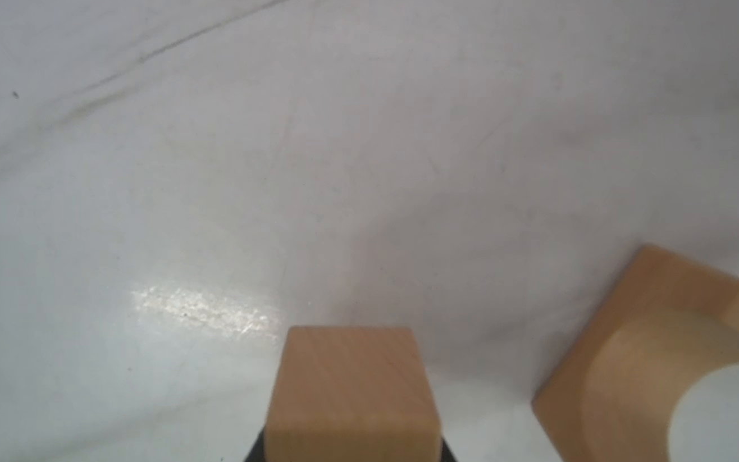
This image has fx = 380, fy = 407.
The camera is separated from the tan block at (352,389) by 3 in.
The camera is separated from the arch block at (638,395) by 4 in.
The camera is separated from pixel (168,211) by 4 in.
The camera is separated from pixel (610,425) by 4 in.
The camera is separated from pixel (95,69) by 4 in.
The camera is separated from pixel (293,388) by 3 in.
